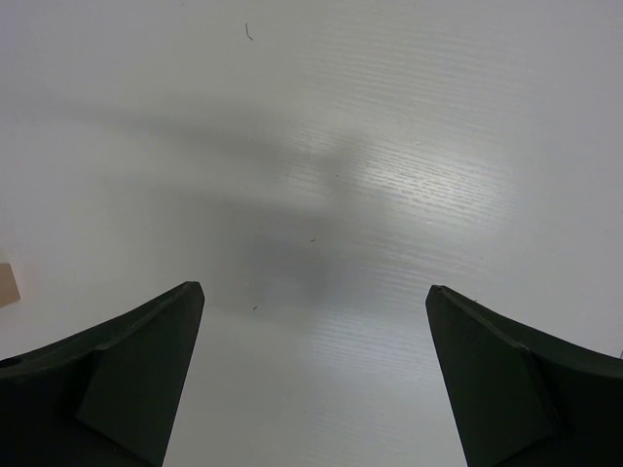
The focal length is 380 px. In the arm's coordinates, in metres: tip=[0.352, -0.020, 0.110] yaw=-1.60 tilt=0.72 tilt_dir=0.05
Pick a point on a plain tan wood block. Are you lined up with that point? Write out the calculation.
Plain tan wood block: pixel (10, 294)
Where the gripper would land if lowered straight down: (324, 243)
Offset right in the image ≈ -0.242 m
Offset up in the image ≈ -0.041 m
Image right, in the arm's axes = (cos(yaw), sin(yaw)) = (cos(-1.60), sin(-1.60)) = (-0.029, -1.000)
Image up, in the arm's axes = (-sin(yaw), cos(yaw)) = (1.000, -0.029)
Move = offset right × image right + offset up × image up = -0.242 × (-0.029, -1.000) + (-0.041) × (1.000, -0.029) = (-0.034, 0.243) m
Target = tip + move = (0.352, -0.020) + (-0.034, 0.243) = (0.318, 0.223) m
Length of the move = √((-0.034)² + 0.243²) = 0.245 m
Lined up (within 0.02 m)? 0.245 ≥ 0.02, so no
